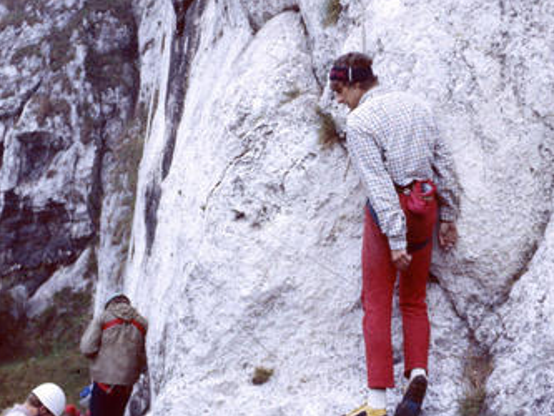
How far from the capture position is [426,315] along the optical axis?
4414 millimetres

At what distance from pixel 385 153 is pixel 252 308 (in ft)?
7.47

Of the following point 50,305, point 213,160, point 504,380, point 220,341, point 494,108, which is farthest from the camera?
point 50,305

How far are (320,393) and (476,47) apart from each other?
3551 mm

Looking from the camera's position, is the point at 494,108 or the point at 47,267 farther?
the point at 47,267

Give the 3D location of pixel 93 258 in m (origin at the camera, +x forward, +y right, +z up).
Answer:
(25.55, -8.42, -2.34)

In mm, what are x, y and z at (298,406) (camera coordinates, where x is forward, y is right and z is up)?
(5023, 210, -1838)

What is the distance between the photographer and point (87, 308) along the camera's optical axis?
79.4 feet

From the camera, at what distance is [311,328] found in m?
5.46

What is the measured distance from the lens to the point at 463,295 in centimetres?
486

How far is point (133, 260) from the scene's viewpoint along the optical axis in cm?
1275

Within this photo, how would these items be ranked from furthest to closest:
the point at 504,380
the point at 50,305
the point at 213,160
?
the point at 50,305 → the point at 213,160 → the point at 504,380

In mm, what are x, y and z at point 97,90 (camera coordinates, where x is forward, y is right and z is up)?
(28299, -9227, 6076)

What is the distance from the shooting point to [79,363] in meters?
20.9

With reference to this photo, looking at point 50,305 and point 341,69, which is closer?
point 341,69

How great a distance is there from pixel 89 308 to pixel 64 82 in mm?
11771

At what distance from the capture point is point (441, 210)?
495cm

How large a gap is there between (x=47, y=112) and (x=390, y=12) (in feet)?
82.9

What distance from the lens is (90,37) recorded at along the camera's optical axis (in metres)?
29.3

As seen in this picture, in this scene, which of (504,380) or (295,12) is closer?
(504,380)

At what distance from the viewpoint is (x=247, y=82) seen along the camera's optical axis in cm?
694

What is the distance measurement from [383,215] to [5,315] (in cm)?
2452

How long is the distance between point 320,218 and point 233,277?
113 centimetres
